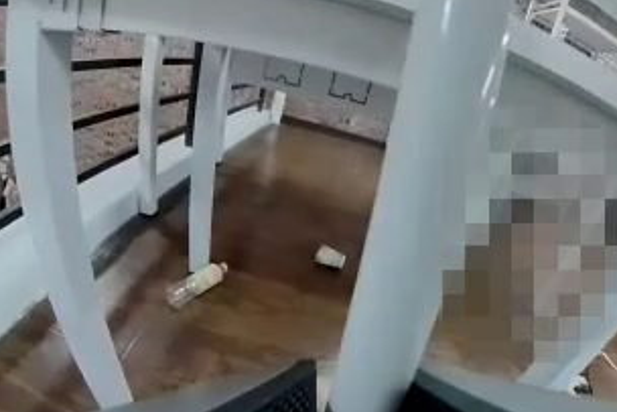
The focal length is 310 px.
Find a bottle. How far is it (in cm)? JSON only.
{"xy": [197, 283], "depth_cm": 84.8}
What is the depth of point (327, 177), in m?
2.032
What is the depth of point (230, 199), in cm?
142.2
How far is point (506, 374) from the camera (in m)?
0.863
